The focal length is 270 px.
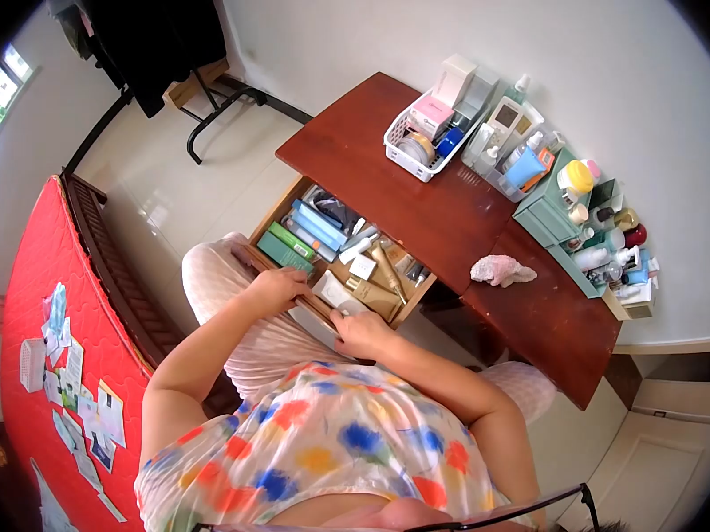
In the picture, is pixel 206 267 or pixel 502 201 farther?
pixel 502 201

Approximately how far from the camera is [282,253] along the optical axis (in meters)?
0.57

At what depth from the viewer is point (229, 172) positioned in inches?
42.27

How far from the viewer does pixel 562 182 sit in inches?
14.87

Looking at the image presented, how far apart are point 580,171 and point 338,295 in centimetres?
55.1

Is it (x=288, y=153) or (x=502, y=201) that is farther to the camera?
(x=502, y=201)

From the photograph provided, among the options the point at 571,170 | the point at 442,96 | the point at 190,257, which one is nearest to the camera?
the point at 571,170

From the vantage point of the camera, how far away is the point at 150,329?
2.041ft

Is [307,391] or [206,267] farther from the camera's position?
[206,267]

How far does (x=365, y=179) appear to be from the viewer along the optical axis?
0.50 meters

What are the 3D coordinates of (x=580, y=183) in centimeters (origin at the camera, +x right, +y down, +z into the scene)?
(40.2, -15.3, 34.5)

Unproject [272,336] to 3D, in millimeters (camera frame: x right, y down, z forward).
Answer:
(-155, 133, 487)

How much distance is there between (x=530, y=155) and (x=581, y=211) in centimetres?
14.1

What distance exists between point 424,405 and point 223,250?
47.9 centimetres

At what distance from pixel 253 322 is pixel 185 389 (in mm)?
167

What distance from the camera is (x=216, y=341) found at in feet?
1.22

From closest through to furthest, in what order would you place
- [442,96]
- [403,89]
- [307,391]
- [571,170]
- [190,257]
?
1. [307,391]
2. [571,170]
3. [442,96]
4. [190,257]
5. [403,89]

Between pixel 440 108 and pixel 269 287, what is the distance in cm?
46.2

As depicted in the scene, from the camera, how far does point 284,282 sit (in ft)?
1.55

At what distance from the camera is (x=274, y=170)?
106.4 cm

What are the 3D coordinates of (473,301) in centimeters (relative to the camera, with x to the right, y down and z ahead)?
(21.7, 6.4, 46.4)

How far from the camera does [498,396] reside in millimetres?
345

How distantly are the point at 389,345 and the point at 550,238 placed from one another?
15.22 inches
